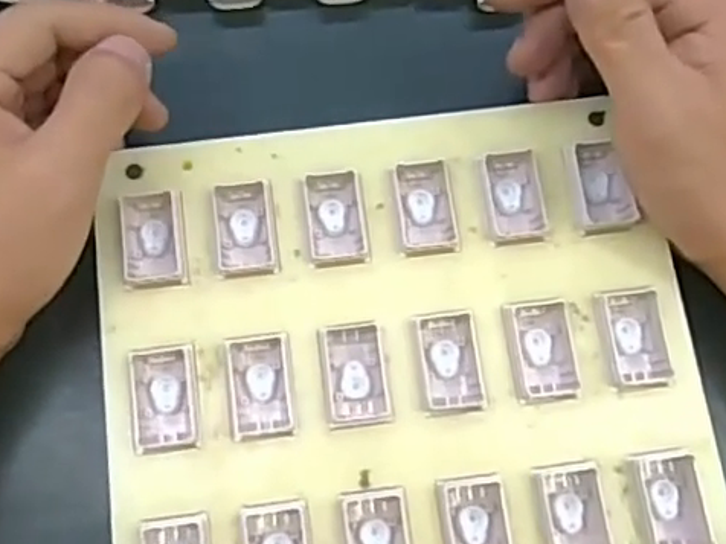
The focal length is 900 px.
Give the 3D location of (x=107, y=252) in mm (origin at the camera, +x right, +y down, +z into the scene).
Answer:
(-88, -7, 309)

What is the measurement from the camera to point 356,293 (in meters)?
0.309

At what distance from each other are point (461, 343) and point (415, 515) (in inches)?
2.32

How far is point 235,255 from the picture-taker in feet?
1.038

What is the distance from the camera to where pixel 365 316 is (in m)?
0.307

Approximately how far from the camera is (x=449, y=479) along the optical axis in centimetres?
29.8

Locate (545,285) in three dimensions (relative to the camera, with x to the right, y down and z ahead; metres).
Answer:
(0.063, 0.005, 0.312)

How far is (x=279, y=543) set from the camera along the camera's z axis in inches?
11.66

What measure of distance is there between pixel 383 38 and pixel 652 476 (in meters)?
0.205

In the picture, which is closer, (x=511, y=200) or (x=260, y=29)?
(x=511, y=200)

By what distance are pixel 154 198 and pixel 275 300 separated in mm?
58

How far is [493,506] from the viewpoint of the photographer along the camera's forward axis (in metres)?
0.299

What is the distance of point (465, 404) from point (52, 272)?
141 mm

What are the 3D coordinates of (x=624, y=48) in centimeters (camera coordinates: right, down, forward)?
(7.8, -6.7, 26.5)

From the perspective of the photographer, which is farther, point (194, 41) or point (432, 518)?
point (194, 41)

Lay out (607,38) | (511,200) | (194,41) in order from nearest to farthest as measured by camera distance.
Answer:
(607,38) → (511,200) → (194,41)

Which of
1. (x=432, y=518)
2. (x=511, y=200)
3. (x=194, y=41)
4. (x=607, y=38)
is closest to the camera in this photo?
(x=607, y=38)

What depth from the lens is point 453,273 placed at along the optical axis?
31.2cm

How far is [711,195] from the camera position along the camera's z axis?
0.916 feet

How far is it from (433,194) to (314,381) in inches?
3.15

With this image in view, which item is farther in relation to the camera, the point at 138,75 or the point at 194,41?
the point at 194,41

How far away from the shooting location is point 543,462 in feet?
0.989

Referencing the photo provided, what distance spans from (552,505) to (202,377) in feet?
0.404
